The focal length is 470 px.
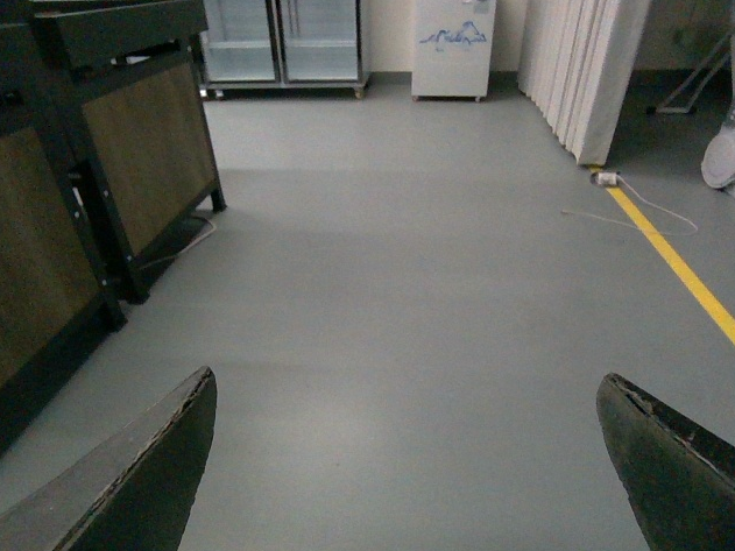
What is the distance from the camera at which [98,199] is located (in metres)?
1.130

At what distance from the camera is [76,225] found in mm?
1061

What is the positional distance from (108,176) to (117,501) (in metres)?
1.300

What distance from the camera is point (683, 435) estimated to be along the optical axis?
7.6 centimetres

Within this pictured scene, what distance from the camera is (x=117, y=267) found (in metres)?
1.218

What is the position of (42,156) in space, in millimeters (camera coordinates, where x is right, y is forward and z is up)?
(-679, 966, 249)

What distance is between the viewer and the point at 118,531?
66 mm

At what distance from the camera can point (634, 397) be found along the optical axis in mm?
87

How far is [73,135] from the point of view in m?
1.052

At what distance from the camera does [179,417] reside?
3.18 inches

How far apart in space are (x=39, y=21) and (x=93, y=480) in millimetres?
1233

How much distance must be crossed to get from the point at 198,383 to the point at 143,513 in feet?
0.079

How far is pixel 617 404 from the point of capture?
0.091 meters

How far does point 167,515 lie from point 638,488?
8.5 centimetres

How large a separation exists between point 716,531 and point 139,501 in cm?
8.9

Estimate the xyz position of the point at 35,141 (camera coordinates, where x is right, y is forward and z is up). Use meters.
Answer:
(-0.681, 0.949, 0.275)

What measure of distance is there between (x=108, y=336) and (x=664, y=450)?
1265 mm

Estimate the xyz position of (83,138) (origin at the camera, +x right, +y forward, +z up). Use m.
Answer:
(-0.663, 1.080, 0.321)
